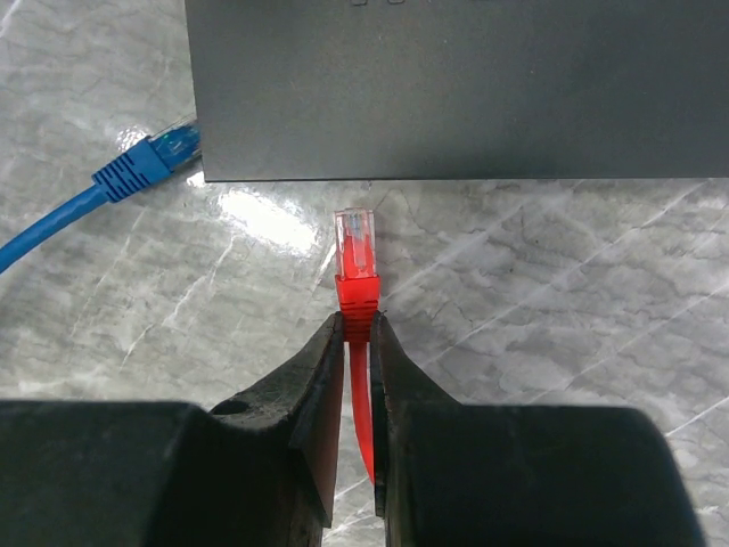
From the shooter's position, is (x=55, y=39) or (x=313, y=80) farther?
(x=55, y=39)

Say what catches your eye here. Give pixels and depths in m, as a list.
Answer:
- switch [456, 86]: 0.117 m
- plug [355, 256]: 0.136 m

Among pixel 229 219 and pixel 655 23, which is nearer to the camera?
pixel 655 23

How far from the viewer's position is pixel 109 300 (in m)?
0.17

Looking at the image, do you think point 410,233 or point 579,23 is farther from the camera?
point 410,233

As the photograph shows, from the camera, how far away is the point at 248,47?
0.392 feet

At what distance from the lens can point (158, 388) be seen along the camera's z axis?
179mm

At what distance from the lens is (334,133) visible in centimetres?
12.4

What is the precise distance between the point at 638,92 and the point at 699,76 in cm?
1.5

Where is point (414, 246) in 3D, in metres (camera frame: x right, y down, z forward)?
(0.014, -0.008, 0.154)

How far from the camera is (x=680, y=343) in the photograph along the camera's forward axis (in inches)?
6.10

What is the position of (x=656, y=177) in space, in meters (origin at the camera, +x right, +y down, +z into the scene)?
(0.076, -0.025, 0.118)

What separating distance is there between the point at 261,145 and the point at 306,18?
3.5 cm

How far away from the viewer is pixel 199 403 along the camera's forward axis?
179 millimetres

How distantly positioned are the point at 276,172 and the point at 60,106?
8.8 cm

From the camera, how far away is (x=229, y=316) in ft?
0.55

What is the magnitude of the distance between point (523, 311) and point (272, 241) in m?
0.09

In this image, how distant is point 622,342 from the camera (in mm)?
157
